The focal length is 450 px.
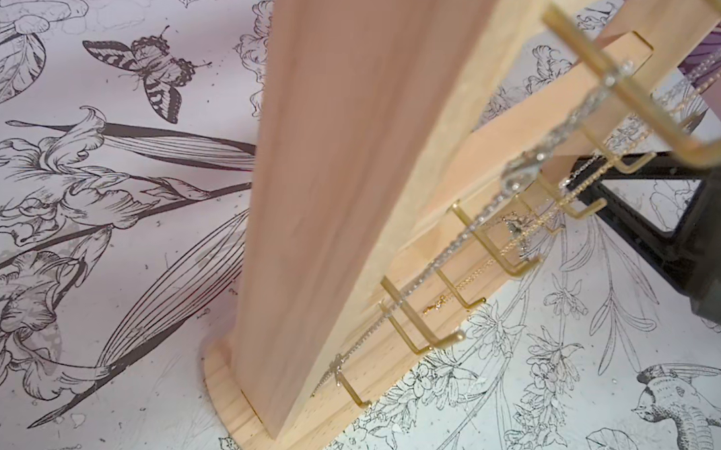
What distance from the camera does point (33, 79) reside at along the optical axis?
334 mm

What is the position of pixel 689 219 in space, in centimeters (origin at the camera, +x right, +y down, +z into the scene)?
(16.3, -0.2, 22.9)

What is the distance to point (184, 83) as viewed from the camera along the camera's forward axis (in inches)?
14.50

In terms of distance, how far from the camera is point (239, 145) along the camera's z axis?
14.00 inches

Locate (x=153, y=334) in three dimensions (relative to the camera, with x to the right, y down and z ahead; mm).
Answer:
(-129, 65, 276)

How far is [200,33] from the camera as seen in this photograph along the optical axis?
397 millimetres

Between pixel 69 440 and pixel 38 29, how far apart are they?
29.1 cm

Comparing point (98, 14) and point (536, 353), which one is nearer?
point (536, 353)

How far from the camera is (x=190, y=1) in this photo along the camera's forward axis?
16.13 inches

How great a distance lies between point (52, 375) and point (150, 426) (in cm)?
6.3

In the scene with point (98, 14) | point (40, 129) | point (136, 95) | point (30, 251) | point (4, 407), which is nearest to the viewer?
point (4, 407)

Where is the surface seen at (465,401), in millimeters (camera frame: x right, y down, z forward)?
(73, 117, 312)

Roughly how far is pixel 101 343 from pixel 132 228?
0.245 feet

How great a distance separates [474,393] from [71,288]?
0.274 metres

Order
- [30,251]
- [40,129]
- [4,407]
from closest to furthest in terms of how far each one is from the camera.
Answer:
[4,407], [30,251], [40,129]

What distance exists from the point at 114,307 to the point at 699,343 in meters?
0.463

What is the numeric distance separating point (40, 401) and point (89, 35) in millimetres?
265

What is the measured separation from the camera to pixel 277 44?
9.8cm

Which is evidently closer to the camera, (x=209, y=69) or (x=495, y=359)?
(x=495, y=359)

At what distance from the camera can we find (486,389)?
1.049ft

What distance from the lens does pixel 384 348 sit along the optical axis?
0.984 feet

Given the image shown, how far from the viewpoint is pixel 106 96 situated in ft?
1.127

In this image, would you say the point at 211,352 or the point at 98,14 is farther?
the point at 98,14
